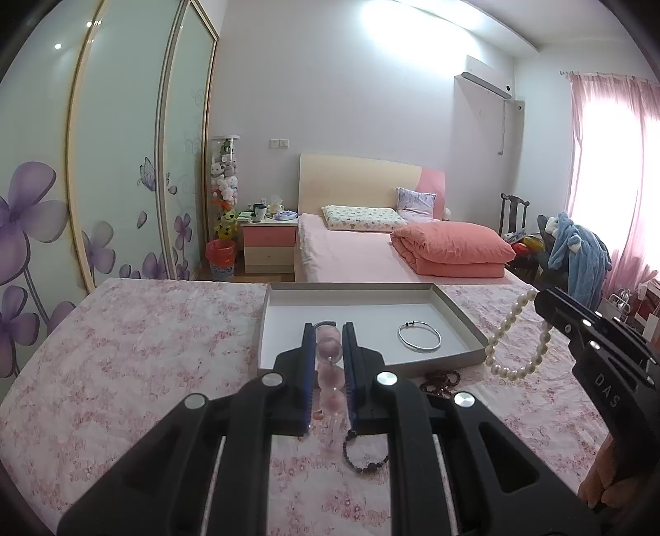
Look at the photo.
Q1. Where in the image do you see the grey tray, and how far from the camera (in m)? It may not be in the frame, in which case answer "none".
A1. (466, 326), 0.38 m

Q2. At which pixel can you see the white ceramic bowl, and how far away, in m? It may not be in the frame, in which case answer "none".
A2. none

